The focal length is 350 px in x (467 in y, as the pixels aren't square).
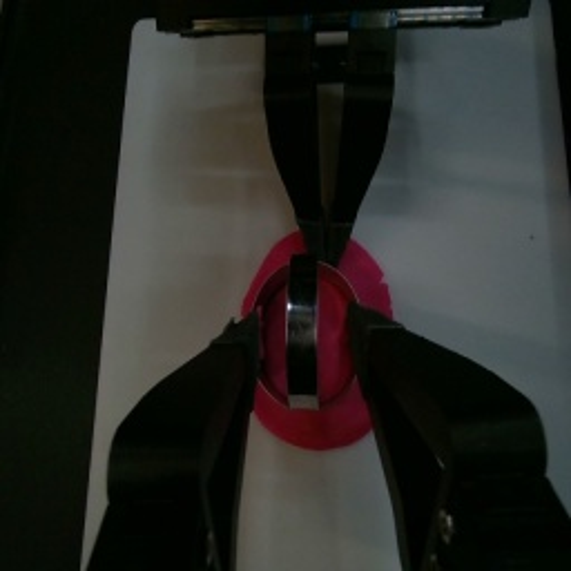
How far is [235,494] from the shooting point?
0.104 m

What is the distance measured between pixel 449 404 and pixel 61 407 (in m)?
0.205

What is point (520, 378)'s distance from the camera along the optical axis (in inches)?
6.96

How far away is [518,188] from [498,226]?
0.021m

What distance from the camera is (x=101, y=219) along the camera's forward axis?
0.694ft

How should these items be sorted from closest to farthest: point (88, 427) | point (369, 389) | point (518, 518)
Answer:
point (518, 518), point (369, 389), point (88, 427)

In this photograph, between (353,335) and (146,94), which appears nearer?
(353,335)

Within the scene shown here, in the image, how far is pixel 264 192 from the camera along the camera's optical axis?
0.669 feet

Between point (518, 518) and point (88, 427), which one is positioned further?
point (88, 427)

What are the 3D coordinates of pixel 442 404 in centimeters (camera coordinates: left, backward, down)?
(-3.5, -7.5, 1.9)

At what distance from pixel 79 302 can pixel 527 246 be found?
0.833ft

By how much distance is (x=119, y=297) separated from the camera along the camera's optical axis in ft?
0.665

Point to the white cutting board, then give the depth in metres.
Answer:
[480, 224], 0.190 metres

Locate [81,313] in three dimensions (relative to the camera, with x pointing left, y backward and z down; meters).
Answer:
(0.119, -0.204, 0.012)

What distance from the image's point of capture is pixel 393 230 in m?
0.194

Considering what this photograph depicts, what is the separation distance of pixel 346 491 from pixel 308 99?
143 millimetres

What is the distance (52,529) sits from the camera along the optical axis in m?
0.187

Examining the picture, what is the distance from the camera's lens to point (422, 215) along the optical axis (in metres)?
0.194
